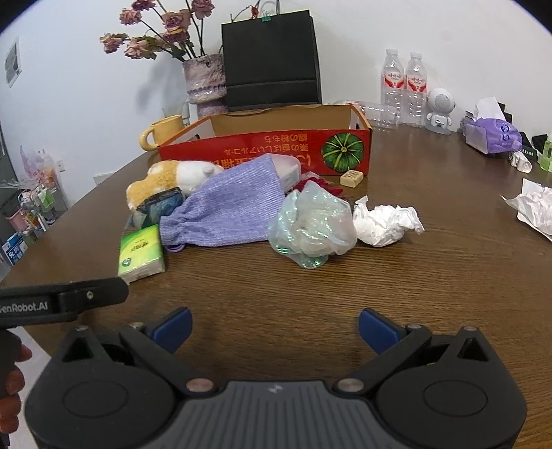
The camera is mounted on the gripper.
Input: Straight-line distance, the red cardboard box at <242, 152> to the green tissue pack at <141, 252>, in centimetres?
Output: 20.5 centimetres
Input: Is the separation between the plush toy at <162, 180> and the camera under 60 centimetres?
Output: yes
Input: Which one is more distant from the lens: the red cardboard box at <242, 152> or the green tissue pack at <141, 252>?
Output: the red cardboard box
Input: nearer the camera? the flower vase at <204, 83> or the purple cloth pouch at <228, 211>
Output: the purple cloth pouch
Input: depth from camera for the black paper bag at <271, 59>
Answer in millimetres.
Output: 534 millimetres
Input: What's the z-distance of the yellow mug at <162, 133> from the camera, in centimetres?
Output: 59.8 centimetres
